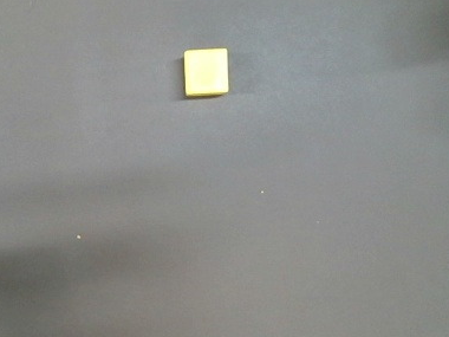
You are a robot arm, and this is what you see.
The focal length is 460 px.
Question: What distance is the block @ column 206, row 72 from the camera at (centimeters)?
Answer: 51.5 centimeters.

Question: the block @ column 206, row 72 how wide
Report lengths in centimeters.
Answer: 5.0 centimeters.

